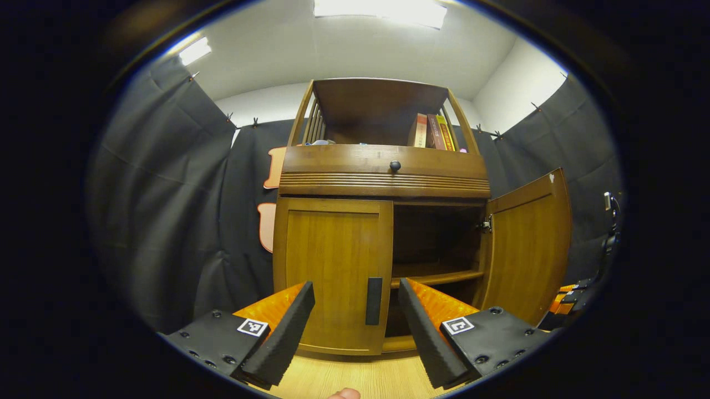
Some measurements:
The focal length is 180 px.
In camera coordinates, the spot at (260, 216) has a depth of 87 centimetres.
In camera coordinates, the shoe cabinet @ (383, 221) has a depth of 39 centimetres.
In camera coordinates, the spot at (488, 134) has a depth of 111 centimetres.
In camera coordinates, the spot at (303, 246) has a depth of 38 centimetres.
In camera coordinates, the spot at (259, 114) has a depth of 174 centimetres.
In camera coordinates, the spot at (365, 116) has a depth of 82 centimetres.
